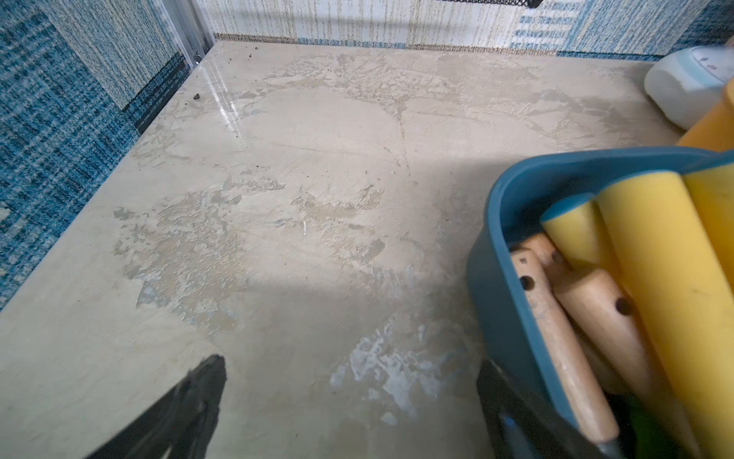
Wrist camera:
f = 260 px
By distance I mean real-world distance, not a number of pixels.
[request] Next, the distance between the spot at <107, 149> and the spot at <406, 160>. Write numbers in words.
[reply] three hundred twenty-five millimetres
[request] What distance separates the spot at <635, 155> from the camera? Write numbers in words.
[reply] one hundred thirty-four millimetres
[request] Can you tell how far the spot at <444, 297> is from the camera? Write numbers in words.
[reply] one hundred sixty-four millimetres
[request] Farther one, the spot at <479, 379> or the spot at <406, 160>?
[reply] the spot at <406, 160>
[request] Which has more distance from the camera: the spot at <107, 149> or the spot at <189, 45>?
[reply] the spot at <189, 45>
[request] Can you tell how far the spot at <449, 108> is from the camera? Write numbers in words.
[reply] two hundred sixty-one millimetres
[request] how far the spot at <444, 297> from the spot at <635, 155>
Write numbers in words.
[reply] one hundred twenty-three millimetres
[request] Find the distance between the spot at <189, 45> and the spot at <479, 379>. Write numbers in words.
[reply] four hundred eighty-two millimetres
